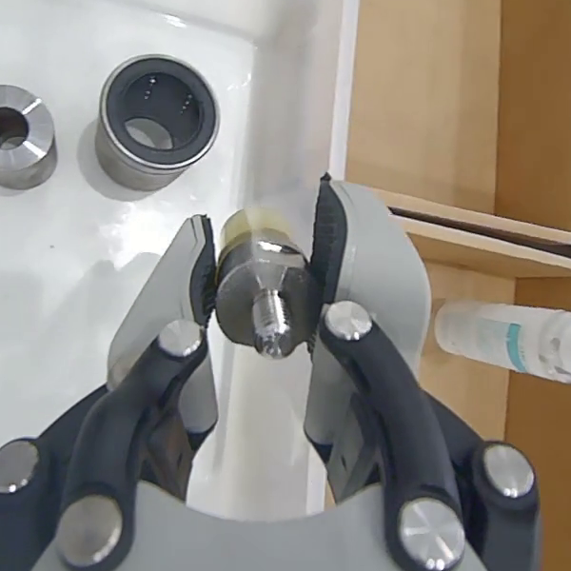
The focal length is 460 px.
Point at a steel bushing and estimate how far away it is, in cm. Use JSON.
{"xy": [7, 132], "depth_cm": 20.4}
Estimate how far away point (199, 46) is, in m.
0.28
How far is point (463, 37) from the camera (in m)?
0.37
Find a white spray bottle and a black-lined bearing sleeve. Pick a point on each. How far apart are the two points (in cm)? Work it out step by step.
White spray bottle: at (538, 345), depth ≈ 25.0 cm
Black-lined bearing sleeve: at (155, 119), depth ≈ 24.9 cm
Difference across the image ≈ 24.8 cm
Depth difference = 25.0 − 24.9 = 0.1 cm
Straight-line distance = √(difference across the image² + depth difference²) = √(24.8² + 0.1²) = 24.8 cm
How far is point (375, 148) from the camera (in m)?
0.32
